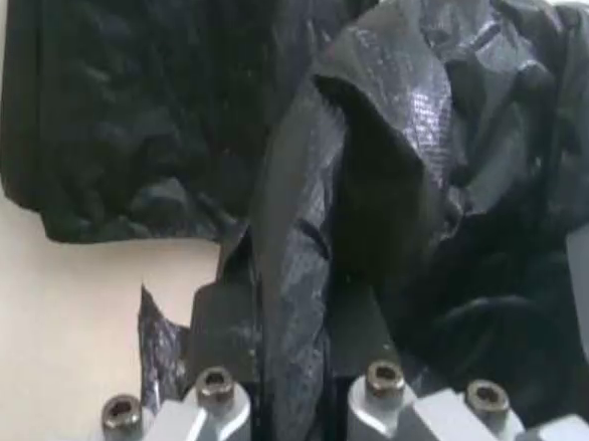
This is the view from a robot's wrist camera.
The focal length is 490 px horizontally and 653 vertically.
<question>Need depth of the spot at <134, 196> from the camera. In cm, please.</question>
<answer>Roughly 40.3 centimetres from the viewpoint.</answer>
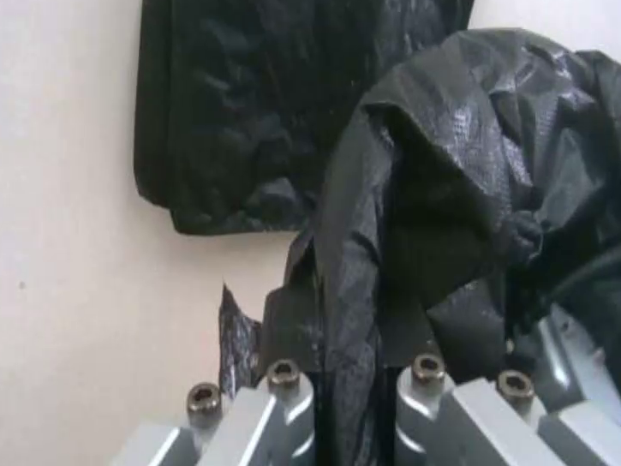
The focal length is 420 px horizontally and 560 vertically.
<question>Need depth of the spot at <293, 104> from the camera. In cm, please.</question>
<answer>Roughly 39.1 centimetres from the viewpoint.</answer>
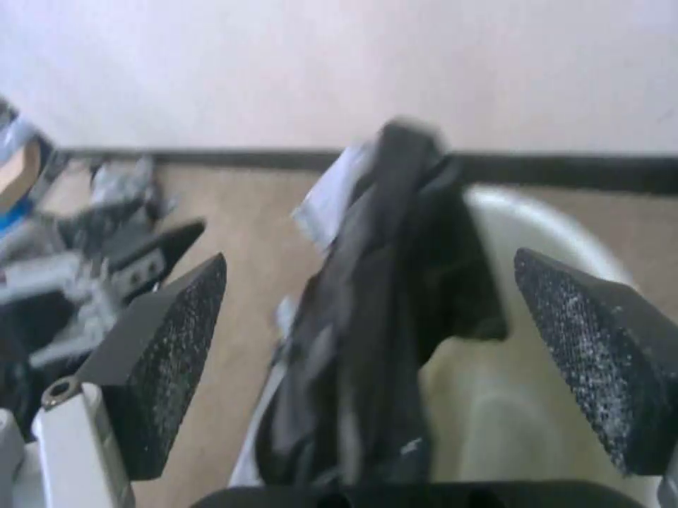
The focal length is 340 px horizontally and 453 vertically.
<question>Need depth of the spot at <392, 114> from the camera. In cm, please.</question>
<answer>Roughly 61.5 centimetres from the viewpoint.</answer>
